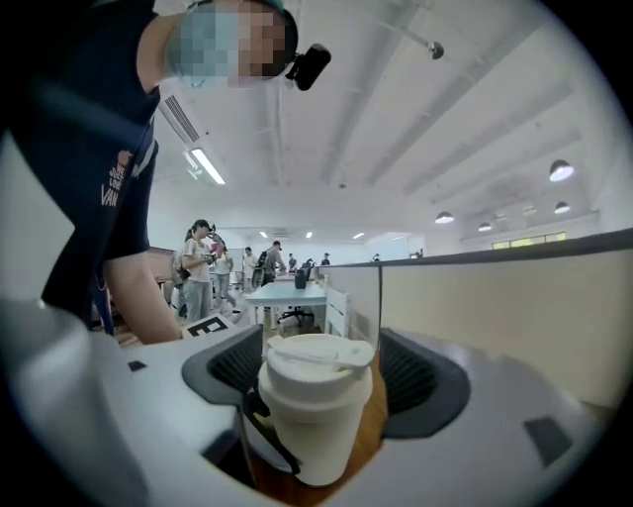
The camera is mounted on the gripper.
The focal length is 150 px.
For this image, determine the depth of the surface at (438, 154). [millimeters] It's 2673 mm away.
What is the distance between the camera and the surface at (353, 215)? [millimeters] Roughly 4326 mm.
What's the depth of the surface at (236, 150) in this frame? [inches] Maybe 102.3 in.
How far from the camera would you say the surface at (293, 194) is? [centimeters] Close to 411.9 cm.
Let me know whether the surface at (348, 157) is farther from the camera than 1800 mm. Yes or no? Yes.
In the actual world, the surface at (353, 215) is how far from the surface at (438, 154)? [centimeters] The distance is about 283.3 cm.
